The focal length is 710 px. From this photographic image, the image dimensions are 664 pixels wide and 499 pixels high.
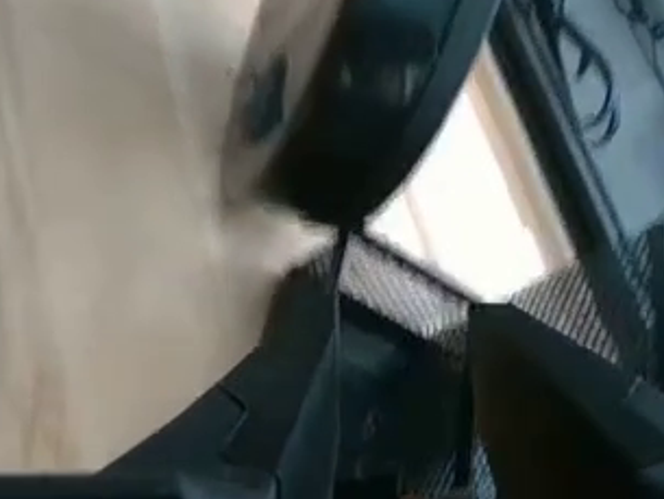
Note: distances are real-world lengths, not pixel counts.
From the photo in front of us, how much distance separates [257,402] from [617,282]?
0.13 m

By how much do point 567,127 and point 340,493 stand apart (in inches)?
8.03

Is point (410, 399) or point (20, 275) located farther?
point (410, 399)

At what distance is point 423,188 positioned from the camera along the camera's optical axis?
0.896 ft

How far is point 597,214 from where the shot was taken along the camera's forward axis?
1.008ft

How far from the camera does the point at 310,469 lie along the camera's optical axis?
74mm

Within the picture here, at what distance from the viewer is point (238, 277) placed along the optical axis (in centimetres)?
20.9

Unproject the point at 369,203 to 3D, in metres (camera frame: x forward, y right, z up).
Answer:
(0.165, 0.009, 0.011)

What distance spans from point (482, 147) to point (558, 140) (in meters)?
0.04

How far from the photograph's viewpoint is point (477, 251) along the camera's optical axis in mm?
277

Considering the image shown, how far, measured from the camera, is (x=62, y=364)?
171 mm

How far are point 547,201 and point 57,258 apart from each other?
217 millimetres

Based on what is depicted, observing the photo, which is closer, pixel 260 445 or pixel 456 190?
pixel 260 445

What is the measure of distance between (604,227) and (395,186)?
177mm

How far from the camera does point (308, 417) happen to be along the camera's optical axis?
2.86 inches

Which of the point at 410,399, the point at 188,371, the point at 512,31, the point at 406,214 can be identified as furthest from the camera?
the point at 512,31

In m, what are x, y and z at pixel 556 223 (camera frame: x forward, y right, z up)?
(0.314, 0.101, 0.012)

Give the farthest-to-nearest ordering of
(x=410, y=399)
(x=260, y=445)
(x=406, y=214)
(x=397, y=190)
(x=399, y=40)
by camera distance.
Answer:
1. (x=406, y=214)
2. (x=410, y=399)
3. (x=397, y=190)
4. (x=399, y=40)
5. (x=260, y=445)

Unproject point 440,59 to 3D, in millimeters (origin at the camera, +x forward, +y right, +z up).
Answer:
(141, 22, 39)

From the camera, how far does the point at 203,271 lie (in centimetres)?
20.3

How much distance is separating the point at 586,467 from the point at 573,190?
268 mm

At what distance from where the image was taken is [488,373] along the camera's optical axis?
92mm

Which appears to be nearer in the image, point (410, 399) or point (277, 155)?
point (277, 155)
